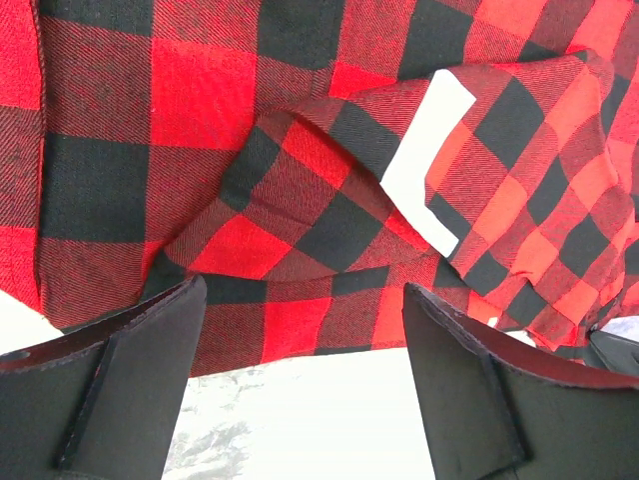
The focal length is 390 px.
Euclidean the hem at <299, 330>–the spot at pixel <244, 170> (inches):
4
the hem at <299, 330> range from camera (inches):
9
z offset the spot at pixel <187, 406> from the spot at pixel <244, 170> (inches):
2
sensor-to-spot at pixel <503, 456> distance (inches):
3
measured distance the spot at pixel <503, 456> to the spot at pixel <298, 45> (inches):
6
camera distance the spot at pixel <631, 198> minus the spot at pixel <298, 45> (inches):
5
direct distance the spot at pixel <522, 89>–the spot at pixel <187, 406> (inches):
10
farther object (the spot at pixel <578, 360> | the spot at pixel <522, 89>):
spot at pixel <578, 360>
